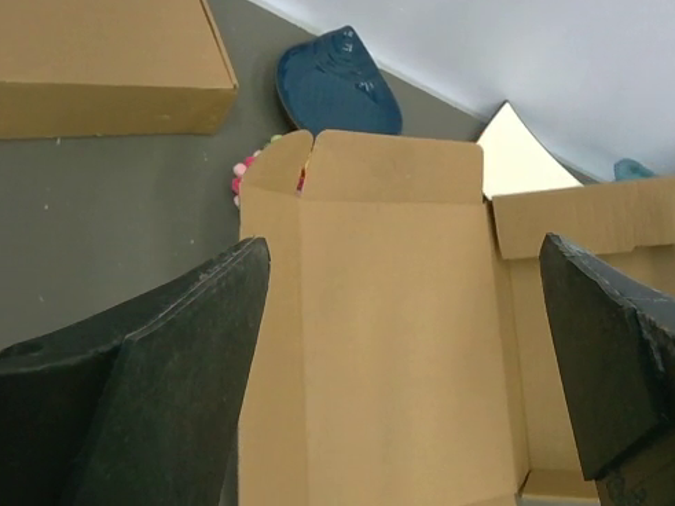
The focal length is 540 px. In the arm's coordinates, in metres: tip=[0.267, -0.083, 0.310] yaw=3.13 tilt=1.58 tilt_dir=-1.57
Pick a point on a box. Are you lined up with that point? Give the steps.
Box: pixel (84, 33)
Going straight down, the gripper lands at: (124, 458)
Gap right in the image ≈ -0.135 m
Gap up in the image ≈ 0.260 m
Image right, in the arm's axes = (cos(yaw), sin(yaw)) = (cos(3.13), sin(3.13)) = (-1.000, 0.012)
Image up, in the arm's axes = (-sin(yaw), cos(yaw)) = (-0.012, -1.000)
Move = gap right × image right + gap up × image up = -0.135 × (-1.000, 0.012) + 0.260 × (-0.012, -1.000) = (0.132, -0.262) m
Goal = tip + move = (0.267, -0.083) + (0.132, -0.262) = (0.399, -0.345) m
Distance to move = √(0.132² + (-0.262)²) = 0.293 m
Lined up (within 0.02 m)? 0.293 ≥ 0.02, so no
